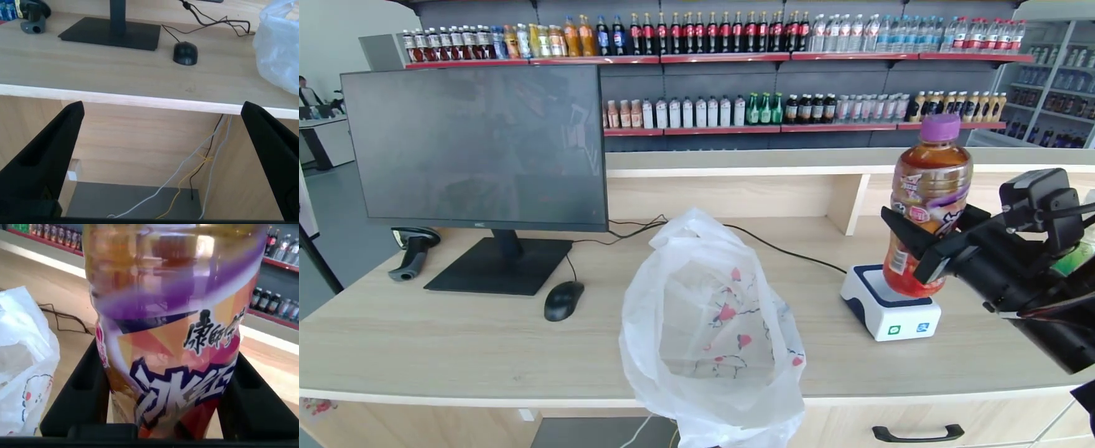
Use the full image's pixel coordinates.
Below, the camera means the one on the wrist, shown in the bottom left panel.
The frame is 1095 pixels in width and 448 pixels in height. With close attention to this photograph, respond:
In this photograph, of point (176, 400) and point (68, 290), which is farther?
point (68, 290)

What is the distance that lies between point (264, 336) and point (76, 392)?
408mm

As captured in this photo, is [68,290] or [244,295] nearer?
[244,295]

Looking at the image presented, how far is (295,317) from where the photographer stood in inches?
67.74

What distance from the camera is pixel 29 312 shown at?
31.5 centimetres

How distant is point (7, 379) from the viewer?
0.329 meters

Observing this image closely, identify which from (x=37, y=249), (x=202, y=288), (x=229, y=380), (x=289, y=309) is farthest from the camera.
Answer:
(x=289, y=309)

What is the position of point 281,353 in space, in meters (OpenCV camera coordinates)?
(0.310, 0.042, 0.486)

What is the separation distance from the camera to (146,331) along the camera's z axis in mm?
66

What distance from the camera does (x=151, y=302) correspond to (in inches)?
2.41

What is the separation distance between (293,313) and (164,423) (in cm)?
203.3

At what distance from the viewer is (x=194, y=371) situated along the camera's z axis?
73 mm

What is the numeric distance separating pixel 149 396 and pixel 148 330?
28mm

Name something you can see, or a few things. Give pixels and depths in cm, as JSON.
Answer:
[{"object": "bottle", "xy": [176, 336], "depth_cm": 6.6}]

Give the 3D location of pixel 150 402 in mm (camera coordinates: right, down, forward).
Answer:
(0, 26, 80)

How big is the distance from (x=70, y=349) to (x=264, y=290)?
1.991m

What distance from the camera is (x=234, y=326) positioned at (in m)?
0.072

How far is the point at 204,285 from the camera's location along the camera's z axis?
0.059m
